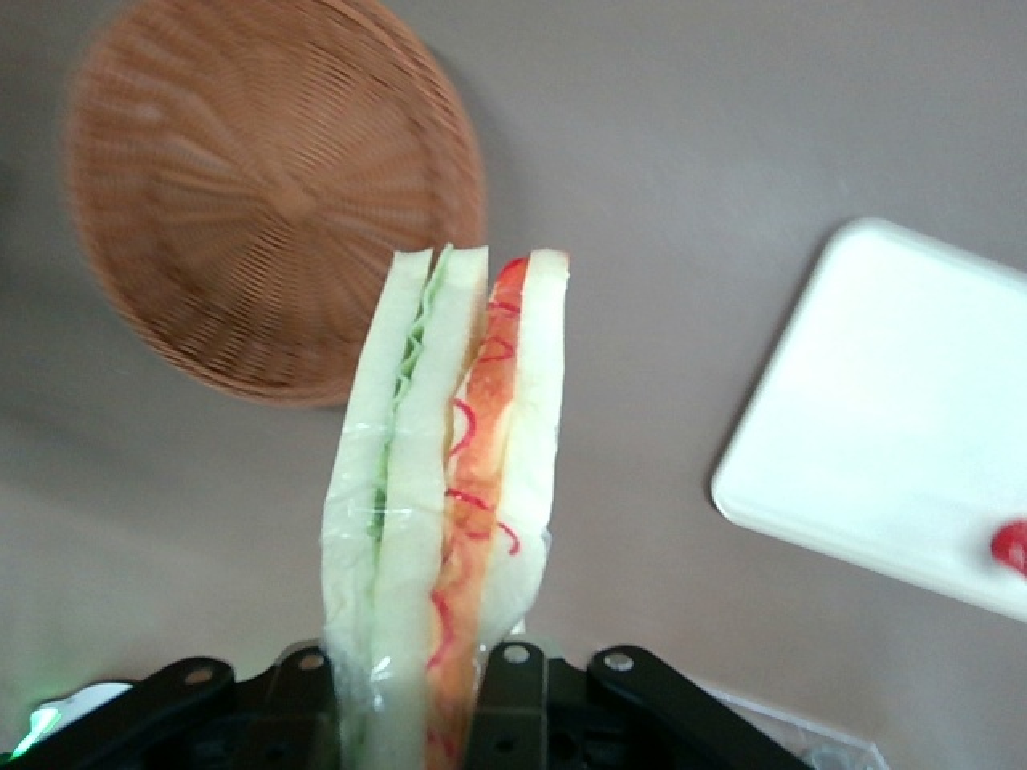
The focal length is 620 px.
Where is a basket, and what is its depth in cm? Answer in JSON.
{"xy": [265, 145], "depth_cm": 45.8}
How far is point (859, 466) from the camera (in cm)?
53.1
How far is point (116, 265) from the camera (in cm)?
45.6
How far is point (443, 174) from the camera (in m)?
0.441
